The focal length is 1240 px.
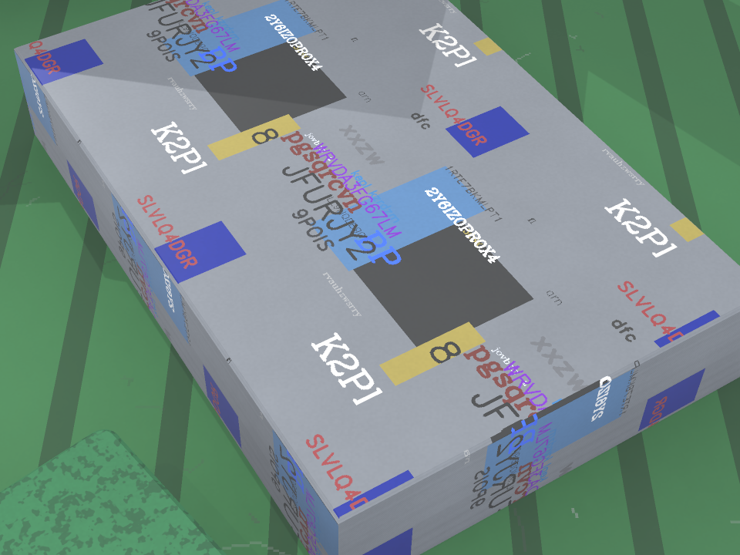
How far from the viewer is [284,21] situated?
0.33 metres

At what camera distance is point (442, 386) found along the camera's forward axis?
0.25m

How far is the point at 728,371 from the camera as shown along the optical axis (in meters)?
0.28

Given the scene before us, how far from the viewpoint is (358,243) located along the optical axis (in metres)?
0.28

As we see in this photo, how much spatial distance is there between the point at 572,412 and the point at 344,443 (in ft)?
0.16

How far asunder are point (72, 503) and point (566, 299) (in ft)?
0.36

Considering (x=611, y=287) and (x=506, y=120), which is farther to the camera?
(x=506, y=120)

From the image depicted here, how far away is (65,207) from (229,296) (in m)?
0.08

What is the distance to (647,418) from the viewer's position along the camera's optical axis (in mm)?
276

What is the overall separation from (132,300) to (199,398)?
0.04 m

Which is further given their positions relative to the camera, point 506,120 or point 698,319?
point 506,120

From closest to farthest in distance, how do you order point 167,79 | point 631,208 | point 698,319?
point 698,319 < point 631,208 < point 167,79

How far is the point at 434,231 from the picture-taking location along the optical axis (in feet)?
0.91

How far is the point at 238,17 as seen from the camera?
1.084 feet

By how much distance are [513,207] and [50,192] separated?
0.13 m

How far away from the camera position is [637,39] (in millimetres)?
377

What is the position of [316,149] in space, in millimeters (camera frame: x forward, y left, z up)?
(296, 13, 31)

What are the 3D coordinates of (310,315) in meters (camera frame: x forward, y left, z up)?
(0.261, 0.013, -0.008)

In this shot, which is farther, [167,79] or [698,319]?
[167,79]

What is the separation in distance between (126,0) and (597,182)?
6.83 inches

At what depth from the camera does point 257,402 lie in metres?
0.25

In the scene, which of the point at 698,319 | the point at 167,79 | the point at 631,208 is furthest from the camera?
the point at 167,79

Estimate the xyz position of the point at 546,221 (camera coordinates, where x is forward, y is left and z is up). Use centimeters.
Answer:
(28.1, -4.0, 1.3)
